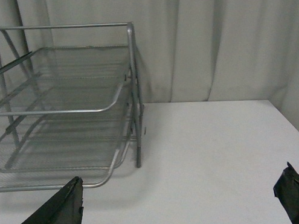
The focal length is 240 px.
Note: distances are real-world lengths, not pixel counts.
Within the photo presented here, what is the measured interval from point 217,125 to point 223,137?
0.179 feet

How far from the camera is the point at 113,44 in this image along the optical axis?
0.649m

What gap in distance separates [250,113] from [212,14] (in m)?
0.289

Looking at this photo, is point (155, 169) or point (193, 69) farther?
point (193, 69)

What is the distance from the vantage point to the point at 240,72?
0.695 meters

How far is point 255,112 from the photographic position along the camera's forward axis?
682 millimetres

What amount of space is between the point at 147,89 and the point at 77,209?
2.148ft

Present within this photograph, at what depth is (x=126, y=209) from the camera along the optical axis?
15.91 inches

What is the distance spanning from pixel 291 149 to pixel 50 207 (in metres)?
0.576

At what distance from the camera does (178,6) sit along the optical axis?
60.5cm

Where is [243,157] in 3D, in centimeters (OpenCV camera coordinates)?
(20.4, 9.8, 51.4)

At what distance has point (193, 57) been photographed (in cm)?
67.3

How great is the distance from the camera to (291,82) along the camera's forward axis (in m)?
0.683

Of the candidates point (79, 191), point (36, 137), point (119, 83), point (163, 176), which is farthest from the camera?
point (36, 137)

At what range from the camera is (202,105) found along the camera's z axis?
73.5 centimetres

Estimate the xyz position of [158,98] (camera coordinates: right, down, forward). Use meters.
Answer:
(0.026, -0.041, 0.753)

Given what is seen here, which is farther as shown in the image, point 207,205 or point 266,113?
point 266,113
